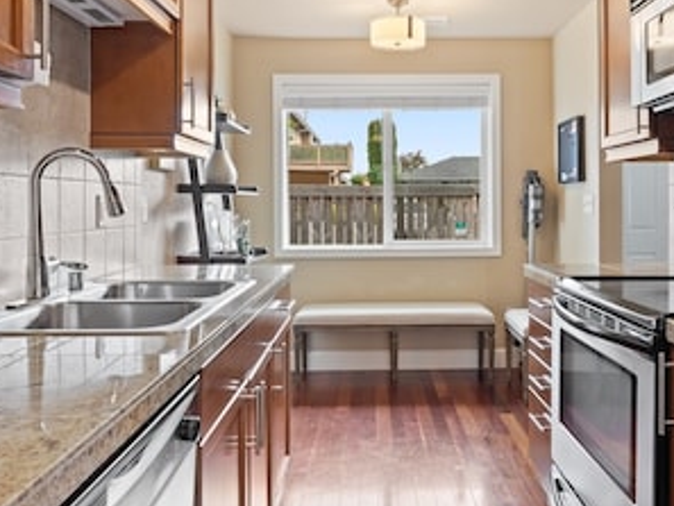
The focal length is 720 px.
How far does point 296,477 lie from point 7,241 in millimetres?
1691

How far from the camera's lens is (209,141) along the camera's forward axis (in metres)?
3.06

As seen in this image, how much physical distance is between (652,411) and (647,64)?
3.60ft

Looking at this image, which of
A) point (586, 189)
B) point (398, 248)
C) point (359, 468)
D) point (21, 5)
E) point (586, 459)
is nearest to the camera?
point (21, 5)

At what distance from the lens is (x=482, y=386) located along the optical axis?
15.3 feet

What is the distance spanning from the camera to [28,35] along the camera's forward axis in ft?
4.47

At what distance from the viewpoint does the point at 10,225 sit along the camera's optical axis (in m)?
2.05

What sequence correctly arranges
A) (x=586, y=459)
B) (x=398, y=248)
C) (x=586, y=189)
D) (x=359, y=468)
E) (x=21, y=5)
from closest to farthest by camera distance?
1. (x=21, y=5)
2. (x=586, y=459)
3. (x=359, y=468)
4. (x=586, y=189)
5. (x=398, y=248)

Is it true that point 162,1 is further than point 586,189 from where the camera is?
No

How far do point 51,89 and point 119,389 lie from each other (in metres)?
1.45

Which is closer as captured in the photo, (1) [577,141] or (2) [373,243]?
(1) [577,141]

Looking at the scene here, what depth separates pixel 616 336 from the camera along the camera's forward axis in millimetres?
1760

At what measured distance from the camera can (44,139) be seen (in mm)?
2218

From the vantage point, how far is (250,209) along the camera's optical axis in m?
5.33

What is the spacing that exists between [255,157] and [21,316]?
354 cm

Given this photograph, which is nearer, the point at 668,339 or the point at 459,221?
the point at 668,339

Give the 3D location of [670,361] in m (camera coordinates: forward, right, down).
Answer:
(1.53, 0.74, 0.24)

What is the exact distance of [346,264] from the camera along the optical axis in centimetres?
529

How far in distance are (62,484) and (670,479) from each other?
129 cm

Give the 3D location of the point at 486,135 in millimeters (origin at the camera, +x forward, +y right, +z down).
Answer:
(5206, 1119, -876)

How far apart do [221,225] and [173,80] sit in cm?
175

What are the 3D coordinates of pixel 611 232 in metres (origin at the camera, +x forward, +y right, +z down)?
(4.02, 1.60, -0.12)

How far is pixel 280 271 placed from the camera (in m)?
2.94
